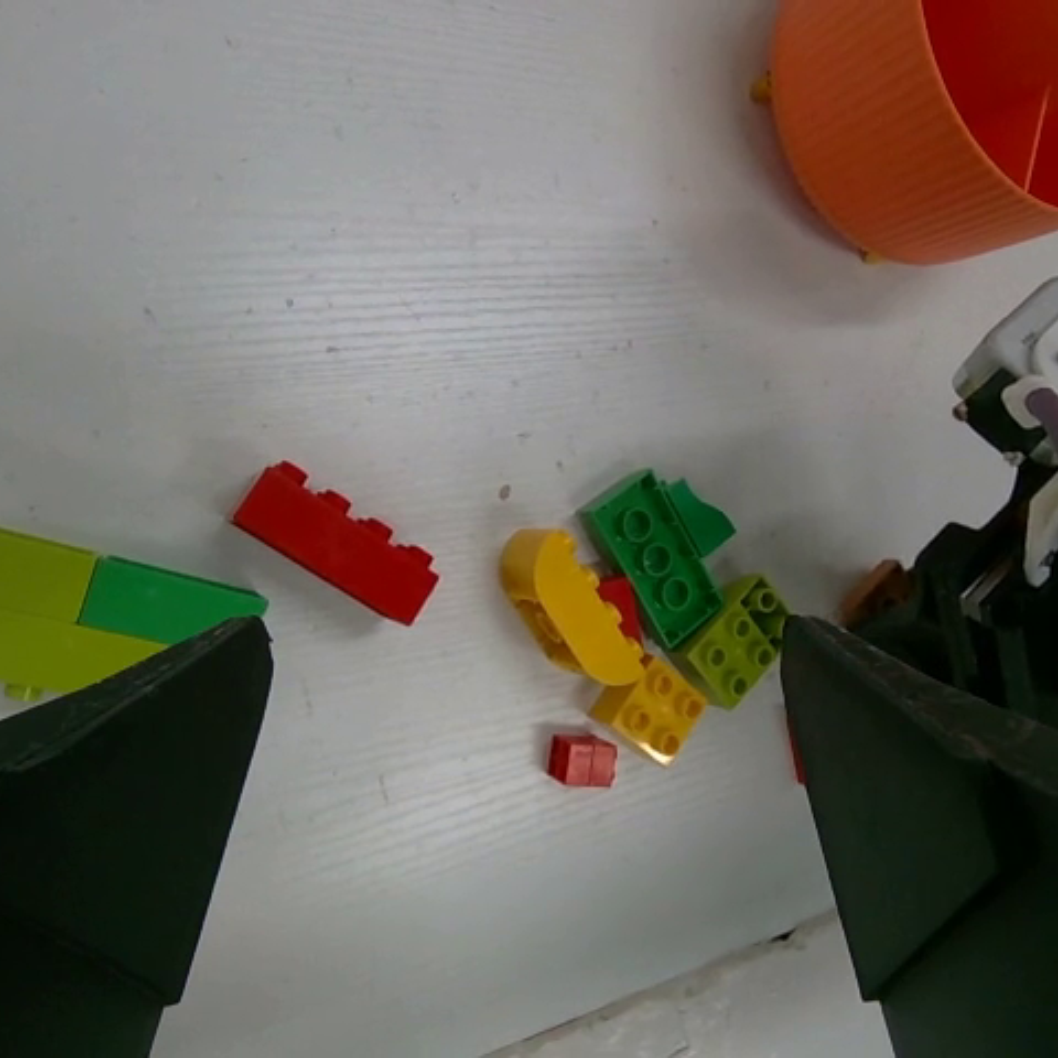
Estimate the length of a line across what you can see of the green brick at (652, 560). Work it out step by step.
Actual size ≈ 2.9 cm
Edge pixels: (628, 576), (689, 538)
Size in the image = √((689 − 628)² + (576 − 538)²) = 72 px
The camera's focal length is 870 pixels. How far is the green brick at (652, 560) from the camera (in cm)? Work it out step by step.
Distance from the camera = focal length × actual size / size in the image = 870 × 2.9 / 72 = 35.0 cm
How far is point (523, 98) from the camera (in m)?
0.320
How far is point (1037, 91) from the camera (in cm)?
30.2
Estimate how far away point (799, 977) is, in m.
0.376
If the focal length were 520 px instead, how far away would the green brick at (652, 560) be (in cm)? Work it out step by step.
Distance from the camera = focal length × actual size / size in the image = 520 × 2.9 / 72 = 20.9 cm
